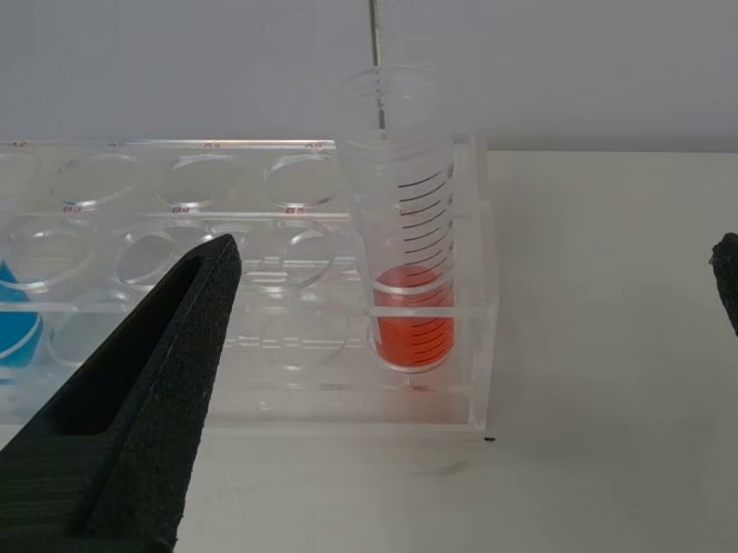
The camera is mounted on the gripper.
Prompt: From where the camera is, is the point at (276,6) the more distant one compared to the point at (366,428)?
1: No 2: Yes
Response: 2

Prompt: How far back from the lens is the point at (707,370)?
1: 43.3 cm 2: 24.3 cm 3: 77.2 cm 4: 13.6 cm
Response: 2

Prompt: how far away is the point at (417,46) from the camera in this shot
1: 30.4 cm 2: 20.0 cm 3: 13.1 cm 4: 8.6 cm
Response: 1

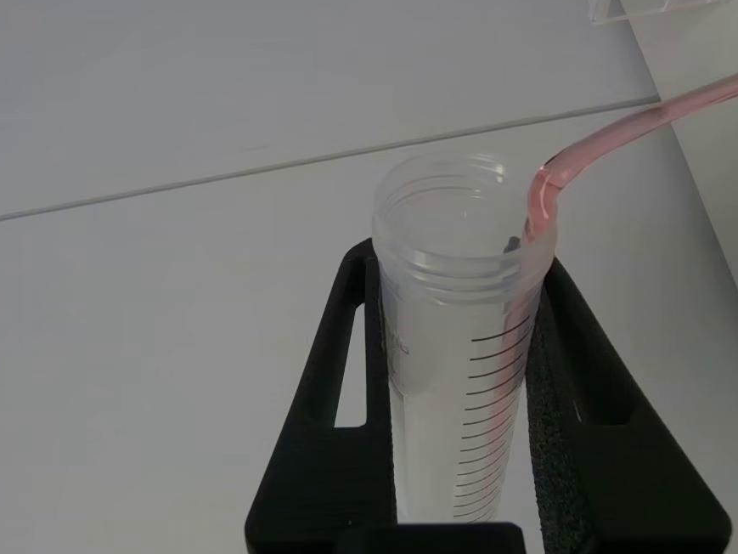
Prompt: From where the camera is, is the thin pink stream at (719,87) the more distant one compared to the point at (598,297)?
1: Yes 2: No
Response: 2

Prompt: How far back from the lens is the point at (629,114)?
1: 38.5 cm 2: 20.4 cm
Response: 1

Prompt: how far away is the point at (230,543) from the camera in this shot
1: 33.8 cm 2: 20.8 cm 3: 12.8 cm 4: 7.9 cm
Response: 1

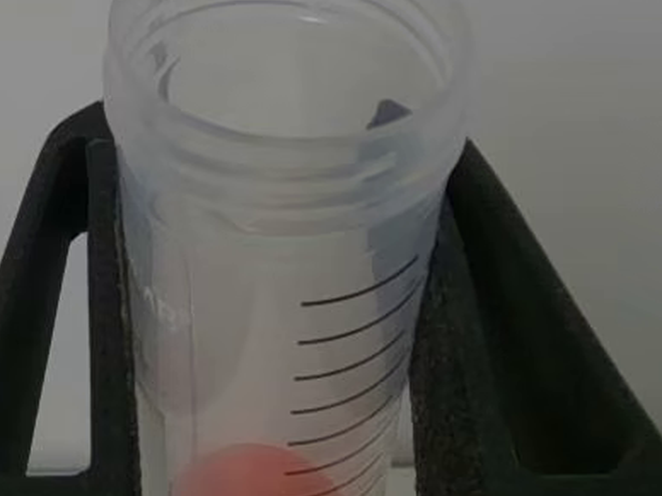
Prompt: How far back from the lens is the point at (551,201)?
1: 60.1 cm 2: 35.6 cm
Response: 2

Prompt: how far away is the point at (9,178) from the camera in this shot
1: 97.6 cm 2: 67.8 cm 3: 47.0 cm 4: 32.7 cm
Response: 4

